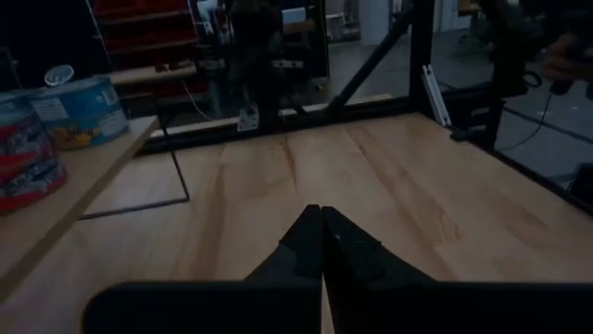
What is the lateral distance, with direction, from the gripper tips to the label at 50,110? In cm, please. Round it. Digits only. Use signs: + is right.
-27
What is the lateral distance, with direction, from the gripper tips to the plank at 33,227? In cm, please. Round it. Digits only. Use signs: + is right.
-19
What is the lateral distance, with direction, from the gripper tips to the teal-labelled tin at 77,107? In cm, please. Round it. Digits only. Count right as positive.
-25
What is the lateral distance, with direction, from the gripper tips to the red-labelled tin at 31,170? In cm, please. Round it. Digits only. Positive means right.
-22
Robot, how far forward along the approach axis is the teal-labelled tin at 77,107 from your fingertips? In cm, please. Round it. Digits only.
23
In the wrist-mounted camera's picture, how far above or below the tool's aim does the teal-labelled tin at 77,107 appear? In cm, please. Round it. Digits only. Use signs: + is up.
1
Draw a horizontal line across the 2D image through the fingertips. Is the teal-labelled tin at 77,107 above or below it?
above
